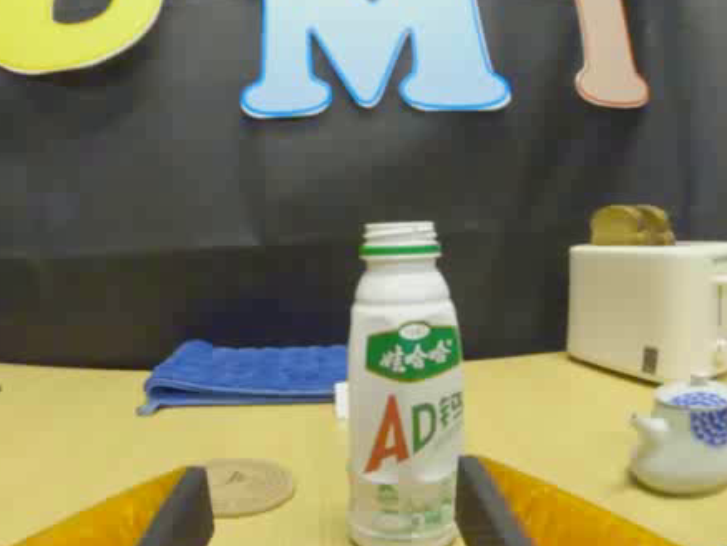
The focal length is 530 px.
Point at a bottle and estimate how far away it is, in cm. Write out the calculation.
Pixel: (404, 321)
Endpoints: (348, 390), (461, 391)
Size in the image = √((461 − 348)² + (391 − 390)²) = 113 px
Actual size ≈ 5.7 cm
Depth = focal length × actual size ÷ size in the image = 530 × 5.7 ÷ 113 = 26.7 cm
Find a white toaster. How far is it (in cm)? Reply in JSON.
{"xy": [654, 292], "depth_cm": 50.1}
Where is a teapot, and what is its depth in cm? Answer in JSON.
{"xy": [684, 462], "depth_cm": 25.6}
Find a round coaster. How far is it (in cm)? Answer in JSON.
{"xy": [248, 483], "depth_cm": 37.0}
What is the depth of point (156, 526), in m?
0.105
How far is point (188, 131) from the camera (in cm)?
69.2
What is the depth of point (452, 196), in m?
0.698
